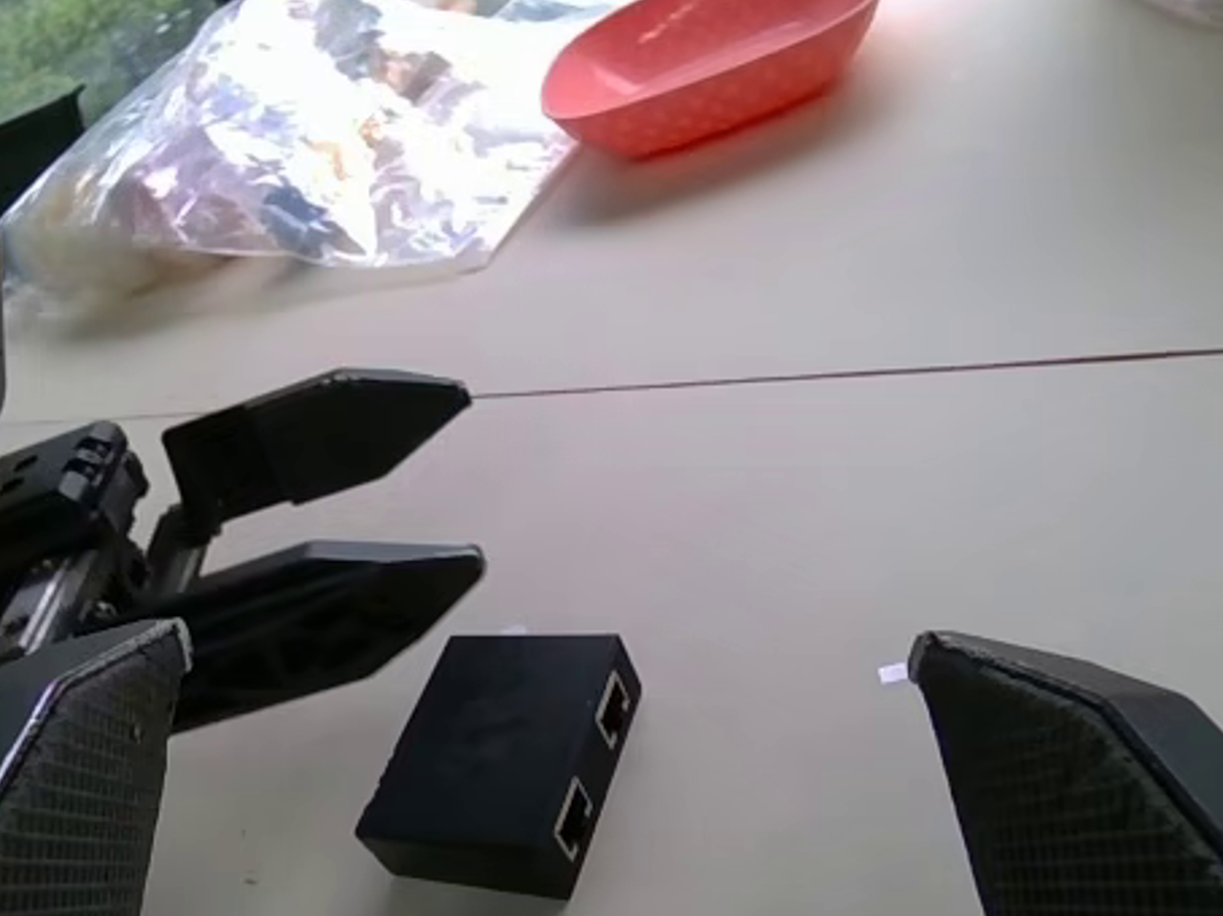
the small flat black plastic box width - 5 centimeters
